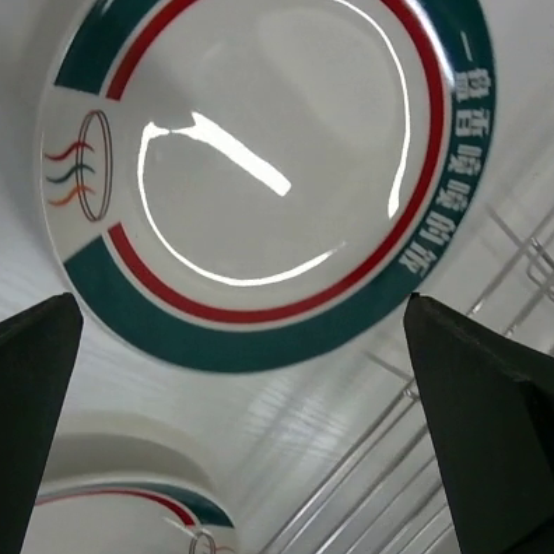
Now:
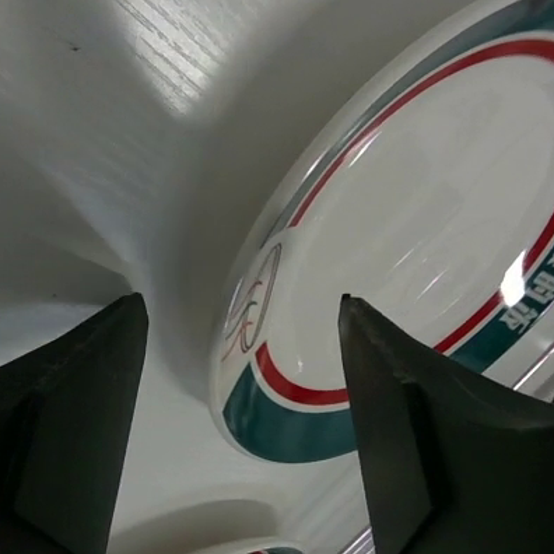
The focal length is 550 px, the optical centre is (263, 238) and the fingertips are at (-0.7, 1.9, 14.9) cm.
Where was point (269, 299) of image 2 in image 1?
[111, 177]
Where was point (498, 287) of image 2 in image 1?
[394, 224]
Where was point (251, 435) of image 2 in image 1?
[117, 319]
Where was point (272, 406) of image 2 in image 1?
[143, 300]
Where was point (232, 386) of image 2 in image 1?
[78, 247]
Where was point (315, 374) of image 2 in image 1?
[195, 287]
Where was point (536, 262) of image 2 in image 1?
[425, 200]
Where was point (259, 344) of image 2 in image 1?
[111, 223]
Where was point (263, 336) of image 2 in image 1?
[115, 216]
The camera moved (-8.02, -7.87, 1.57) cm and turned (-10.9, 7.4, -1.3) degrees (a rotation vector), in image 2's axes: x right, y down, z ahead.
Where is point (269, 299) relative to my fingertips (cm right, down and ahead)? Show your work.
Same point in image 1: (111, 177)
Lens distortion: small
With the camera's turn undone = (111, 177) rotated by (10.9, -7.4, 1.3) degrees = (25, 57)
Parallax in x = 25 - 269 = -244 px
Pixels from centre = 25 - 263 = -238 px
Depth = (focal length × move right - pixels from centre × move ahead) / parallax = (550 × (-8.02) - (-238) × 1.57) / (-244) = (-4411 - (-373.66)) / (-244) = -4037.34 / (-244) = 16.5 cm
Right of the camera = (x - centre x) × depth / focal length = (269 - 263) × 16.5 / 550 = 0.2 cm
Down from the camera = (y - centre y) × depth / focal length = (299 - 238) × 16.5 / 550 = 1.8 cm
From the fingertips = (right, down, depth) - fingertips = (0.2, 1.8, 16.5) - (-0.7, 1.9, 14.9) = (0.9, -0.1, 1.6) cm
Is that point where the fingertips would close? maybe
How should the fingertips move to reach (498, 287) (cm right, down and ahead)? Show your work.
Same point in image 1: (394, 224)
Lens distortion: small
With the camera's turn undone = (394, 224) rotated by (10.9, -7.4, 1.3) degrees = (324, 121)
Parallax in x = 324 - 498 = -174 px
Pixels from centre = 324 - 263 = 61 px
Depth = (focal length × move right - pixels from centre × move ahead) / parallax = (550 × (-8.02) - 61 × 1.57) / (-174) = (-4411 - 95.77) / (-174) = -4506.77 / (-174) = 25.9 cm
Right of the camera = (x - centre x) × depth / focal length = (498 - 263) × 25.9 / 550 = 11.1 cm
Down from the camera = (y - centre y) × depth / focal length = (287 - 238) × 25.9 / 550 = 2.3 cm
From the fingertips = (right, down, depth) - fingertips = (11.1, 2.3, 25.9) - (-0.7, 1.9, 14.9) = (11.8, 0.4, 11.0) cm
Is that point where the fingertips would close? no
